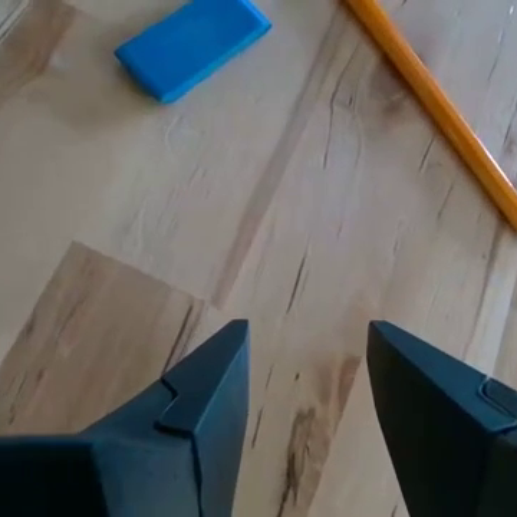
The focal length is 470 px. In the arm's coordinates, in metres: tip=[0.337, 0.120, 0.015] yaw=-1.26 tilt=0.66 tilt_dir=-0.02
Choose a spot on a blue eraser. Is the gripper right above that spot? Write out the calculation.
Blue eraser: pixel (191, 46)
Spot straight below the gripper: (293, 344)
Error right in the image ≈ -0.033 m
Error up in the image ≈ 0.085 m
Image right, in the arm's axes = (cos(yaw), sin(yaw)) = (cos(-1.26), sin(-1.26)) = (0.306, -0.952)
Image up, in the arm's axes = (-sin(yaw), cos(yaw)) = (0.952, 0.306)
Move = error right × image right + error up × image up = -0.033 × (0.306, -0.952) + 0.085 × (0.952, 0.306) = (0.071, 0.057) m
New position = tip + move = (0.337, 0.120) + (0.071, 0.057) = (0.408, 0.177) m
Distance to move = √(0.071² + 0.057²) = 0.091 m
Lined up (within 0.02 m)? 0.091 ≥ 0.02, so no
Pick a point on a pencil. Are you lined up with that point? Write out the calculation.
Pencil: pixel (443, 122)
Spot straight below the gripper: (293, 344)
Error right in the image ≈ 0.054 m
Error up in the image ≈ 0.076 m
Image right, in the arm's axes = (cos(yaw), sin(yaw)) = (cos(-1.26), sin(-1.26)) = (0.306, -0.952)
Image up, in the arm's axes = (-sin(yaw), cos(yaw)) = (0.952, 0.306)
Move = error right × image right + error up × image up = 0.054 × (0.306, -0.952) + 0.076 × (0.952, 0.306) = (0.089, -0.028) m
New position = tip + move = (0.337, 0.120) + (0.089, -0.028) = (0.426, 0.092) m
Distance to move = √(0.089² + (-0.028)²) = 0.093 m
Lined up (within 0.02 m)? 0.093 ≥ 0.02, so no
